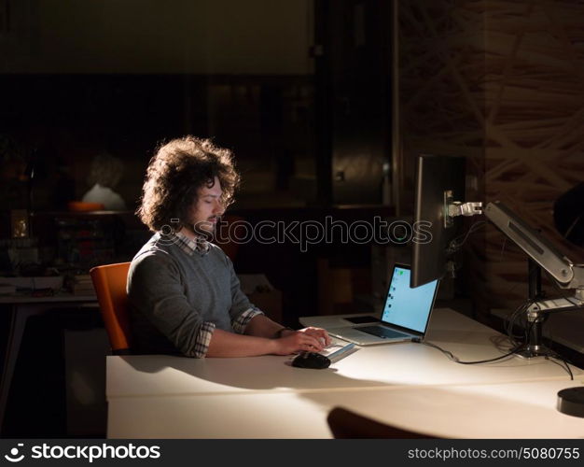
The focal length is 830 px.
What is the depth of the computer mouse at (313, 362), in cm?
249.3
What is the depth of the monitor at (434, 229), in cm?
234.0
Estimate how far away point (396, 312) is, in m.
2.969
